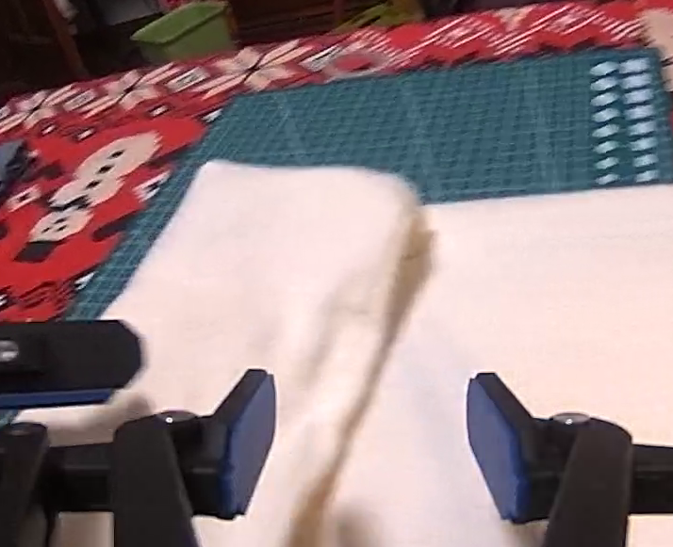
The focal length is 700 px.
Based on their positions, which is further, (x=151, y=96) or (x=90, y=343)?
(x=151, y=96)

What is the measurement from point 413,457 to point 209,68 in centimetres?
45.9

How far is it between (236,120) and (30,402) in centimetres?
33.7

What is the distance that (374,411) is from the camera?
0.743ft

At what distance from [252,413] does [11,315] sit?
1.014 feet

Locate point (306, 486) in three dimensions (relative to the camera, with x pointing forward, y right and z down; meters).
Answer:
(0.206, -0.009, 0.065)

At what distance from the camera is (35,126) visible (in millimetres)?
613

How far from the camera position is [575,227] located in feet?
0.858

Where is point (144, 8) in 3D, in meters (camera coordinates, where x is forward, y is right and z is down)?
(2.395, -0.721, -0.971)

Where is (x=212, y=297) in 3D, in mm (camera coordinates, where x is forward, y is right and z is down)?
(274, -49, 10)

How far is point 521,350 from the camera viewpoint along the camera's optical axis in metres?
0.228

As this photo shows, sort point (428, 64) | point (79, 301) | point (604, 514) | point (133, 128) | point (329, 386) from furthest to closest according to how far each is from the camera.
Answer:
point (133, 128) → point (428, 64) → point (79, 301) → point (329, 386) → point (604, 514)

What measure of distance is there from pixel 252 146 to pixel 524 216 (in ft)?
0.702

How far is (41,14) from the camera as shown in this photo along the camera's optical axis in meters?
2.023

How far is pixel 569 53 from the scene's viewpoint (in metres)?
0.415

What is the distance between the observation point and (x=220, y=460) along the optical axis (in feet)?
0.316

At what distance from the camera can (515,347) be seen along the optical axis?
22.9 cm

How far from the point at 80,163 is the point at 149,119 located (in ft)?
0.223

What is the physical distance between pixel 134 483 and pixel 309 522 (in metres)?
0.131

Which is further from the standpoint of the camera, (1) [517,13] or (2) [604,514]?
(1) [517,13]

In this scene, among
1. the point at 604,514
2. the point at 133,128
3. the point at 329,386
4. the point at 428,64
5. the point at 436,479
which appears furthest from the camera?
the point at 133,128

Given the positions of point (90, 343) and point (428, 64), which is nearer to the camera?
point (90, 343)

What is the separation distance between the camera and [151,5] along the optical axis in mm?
2382
